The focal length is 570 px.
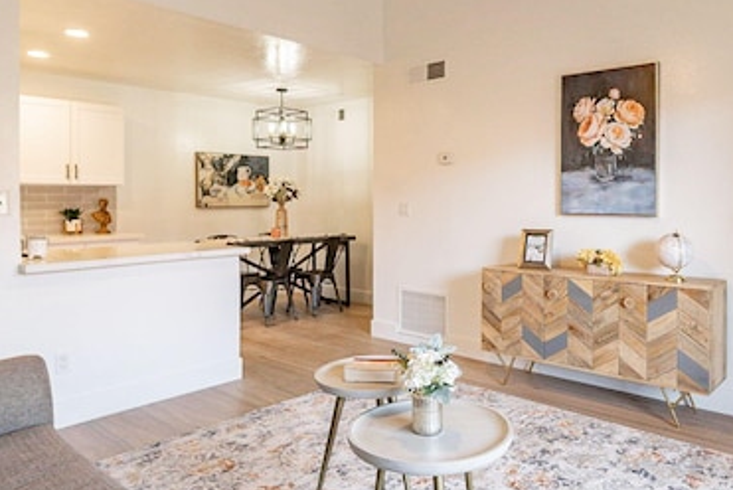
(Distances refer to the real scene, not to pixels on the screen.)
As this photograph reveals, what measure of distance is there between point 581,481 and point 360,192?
16.3ft

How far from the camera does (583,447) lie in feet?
9.55

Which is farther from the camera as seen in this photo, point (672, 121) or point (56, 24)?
point (56, 24)

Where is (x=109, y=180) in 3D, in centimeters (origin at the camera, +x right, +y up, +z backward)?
(-263, 70, -633)

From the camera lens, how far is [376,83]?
16.6ft

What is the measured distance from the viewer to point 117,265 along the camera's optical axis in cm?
364

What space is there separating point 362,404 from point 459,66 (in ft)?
8.66

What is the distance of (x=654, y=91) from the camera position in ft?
11.0

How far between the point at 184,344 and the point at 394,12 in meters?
3.12

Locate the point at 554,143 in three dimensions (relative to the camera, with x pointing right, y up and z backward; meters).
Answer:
(1.35, 0.73, -3.91)

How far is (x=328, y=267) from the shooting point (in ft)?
21.6

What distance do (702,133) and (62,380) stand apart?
13.0 feet

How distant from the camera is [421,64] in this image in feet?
15.4

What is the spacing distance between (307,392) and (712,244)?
272 centimetres

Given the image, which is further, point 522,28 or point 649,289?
point 522,28

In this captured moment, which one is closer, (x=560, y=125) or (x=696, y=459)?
(x=696, y=459)

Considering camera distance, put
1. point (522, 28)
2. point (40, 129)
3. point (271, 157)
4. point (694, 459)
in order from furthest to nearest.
point (271, 157)
point (40, 129)
point (522, 28)
point (694, 459)

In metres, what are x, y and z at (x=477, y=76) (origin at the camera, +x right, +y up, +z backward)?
(0.88, 1.33, -4.33)

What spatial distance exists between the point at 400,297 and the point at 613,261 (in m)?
2.07

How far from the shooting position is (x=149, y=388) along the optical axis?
3837mm

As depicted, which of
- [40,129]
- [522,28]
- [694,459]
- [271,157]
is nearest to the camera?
[694,459]

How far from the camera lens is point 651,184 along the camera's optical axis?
3.43 m

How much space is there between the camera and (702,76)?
10.4ft
